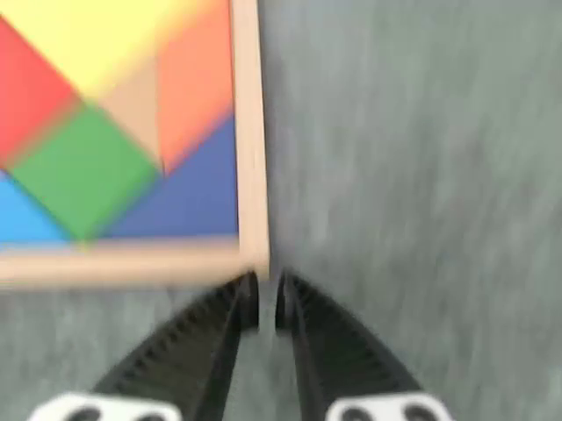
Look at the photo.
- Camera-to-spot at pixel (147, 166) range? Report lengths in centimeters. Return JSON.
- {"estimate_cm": 13.3}
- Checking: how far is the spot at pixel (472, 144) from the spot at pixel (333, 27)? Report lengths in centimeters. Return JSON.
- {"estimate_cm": 7.5}
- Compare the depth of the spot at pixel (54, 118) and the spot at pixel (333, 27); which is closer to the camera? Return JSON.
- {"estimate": "spot at pixel (54, 118)"}
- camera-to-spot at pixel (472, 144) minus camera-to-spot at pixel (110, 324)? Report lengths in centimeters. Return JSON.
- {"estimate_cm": 3.1}
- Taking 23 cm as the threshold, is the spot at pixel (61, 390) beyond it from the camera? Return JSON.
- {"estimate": false}
